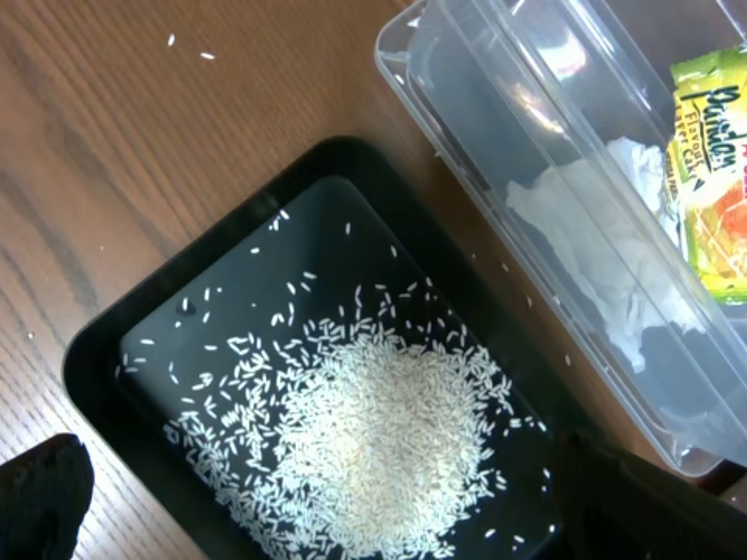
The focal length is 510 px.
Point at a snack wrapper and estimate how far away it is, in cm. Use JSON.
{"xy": [733, 154], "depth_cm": 25.4}
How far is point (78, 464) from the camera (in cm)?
9.3
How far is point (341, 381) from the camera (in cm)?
28.1
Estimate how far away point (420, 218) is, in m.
0.272
